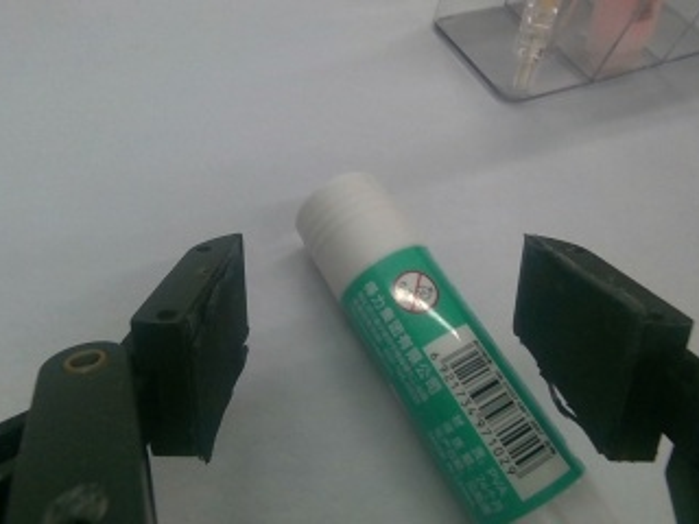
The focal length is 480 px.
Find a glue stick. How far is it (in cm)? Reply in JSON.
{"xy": [492, 442], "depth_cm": 9.0}
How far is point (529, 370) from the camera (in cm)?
12.3
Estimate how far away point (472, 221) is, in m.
0.15
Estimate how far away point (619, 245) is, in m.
0.15
